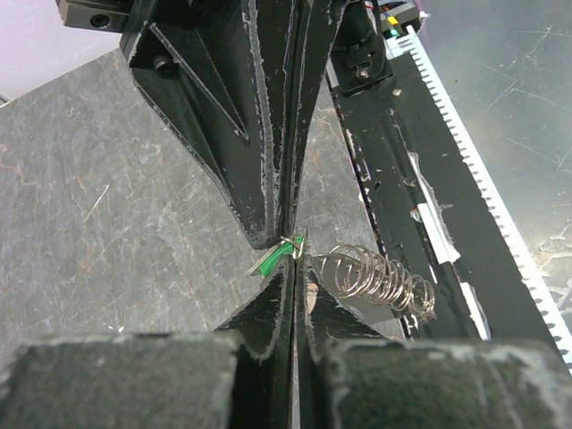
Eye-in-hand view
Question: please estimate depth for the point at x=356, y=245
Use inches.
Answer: 16.4 inches

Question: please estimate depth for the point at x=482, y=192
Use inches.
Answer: 15.3 inches

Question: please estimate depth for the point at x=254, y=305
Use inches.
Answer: 3.9 inches

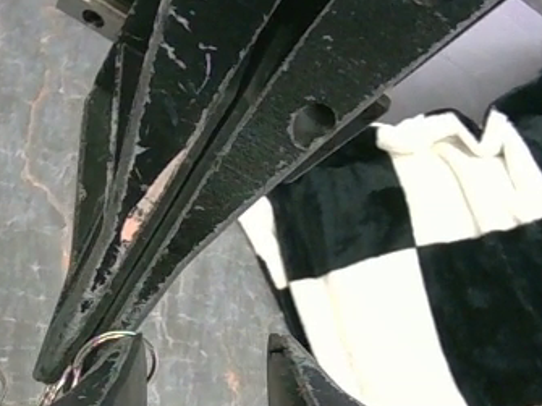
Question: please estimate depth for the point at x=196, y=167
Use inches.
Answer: 5.4 inches

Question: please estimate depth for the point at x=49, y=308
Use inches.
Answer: 18.2 inches

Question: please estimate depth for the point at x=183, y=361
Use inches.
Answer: 21.3 inches

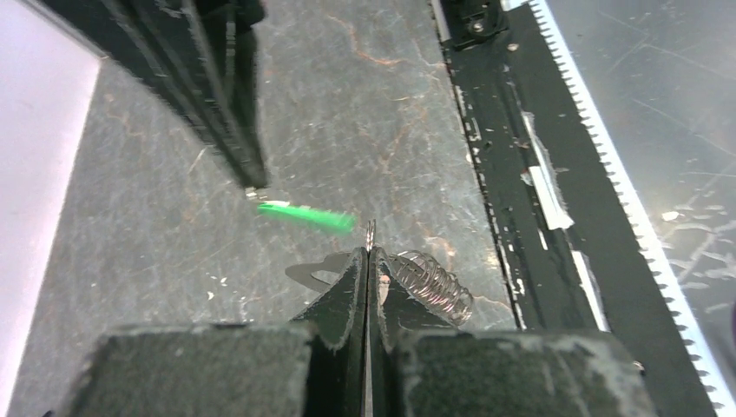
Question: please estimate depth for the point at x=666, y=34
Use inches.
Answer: 15.0 inches

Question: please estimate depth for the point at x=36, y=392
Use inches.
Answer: 20.5 inches

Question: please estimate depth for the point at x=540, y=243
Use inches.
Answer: 13.9 inches

